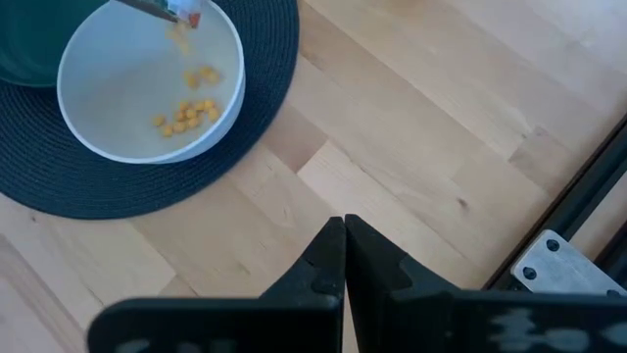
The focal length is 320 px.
**Is the camera more than 40 cm away from pixel <489, 165>?**
No.

**Q: distance between pixel <489, 165> and pixel <255, 263> (cm)?**
About 23.3 cm.

**Along the viewing direction, how far away is pixel <190, 260> (cm)?**
About 29.9 cm.

